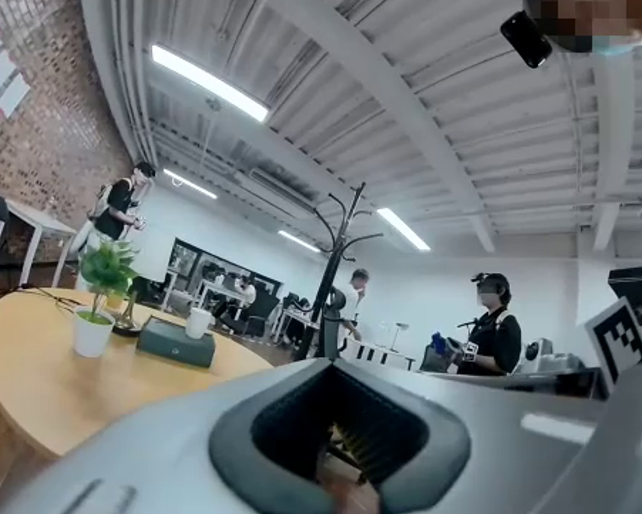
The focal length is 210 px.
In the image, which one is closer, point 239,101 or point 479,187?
point 239,101

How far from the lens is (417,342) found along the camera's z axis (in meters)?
3.379

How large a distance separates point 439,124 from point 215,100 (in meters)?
2.143

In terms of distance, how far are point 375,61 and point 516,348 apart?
2.139 m

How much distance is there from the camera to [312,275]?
5.656m

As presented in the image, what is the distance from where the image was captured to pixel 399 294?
157.25 inches

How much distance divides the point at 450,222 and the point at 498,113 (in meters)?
2.135

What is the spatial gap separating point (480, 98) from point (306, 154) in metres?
2.209

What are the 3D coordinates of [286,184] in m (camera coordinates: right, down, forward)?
(-0.637, -1.346, 3.860)

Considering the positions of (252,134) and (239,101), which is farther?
(252,134)

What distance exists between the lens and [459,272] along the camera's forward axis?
327.6 centimetres

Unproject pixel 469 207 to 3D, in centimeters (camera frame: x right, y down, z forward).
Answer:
(179.1, -60.0, 226.9)

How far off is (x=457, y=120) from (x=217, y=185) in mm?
4904

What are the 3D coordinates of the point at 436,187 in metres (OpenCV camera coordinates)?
(1.535, -0.930, 2.593)

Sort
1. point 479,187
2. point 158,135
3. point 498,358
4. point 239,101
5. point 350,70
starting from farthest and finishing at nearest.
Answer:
point 158,135 → point 479,187 → point 239,101 → point 350,70 → point 498,358

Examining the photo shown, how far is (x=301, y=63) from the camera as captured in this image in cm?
156.9

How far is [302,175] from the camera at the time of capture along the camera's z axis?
2972mm

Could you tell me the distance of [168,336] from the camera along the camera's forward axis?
0.569m

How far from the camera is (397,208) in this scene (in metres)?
3.489

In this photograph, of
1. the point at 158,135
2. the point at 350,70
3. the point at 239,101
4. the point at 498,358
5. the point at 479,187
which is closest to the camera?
the point at 498,358

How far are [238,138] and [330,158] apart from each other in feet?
4.871

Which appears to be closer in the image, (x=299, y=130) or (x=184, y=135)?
(x=299, y=130)

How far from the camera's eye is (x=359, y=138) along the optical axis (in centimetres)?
229.1
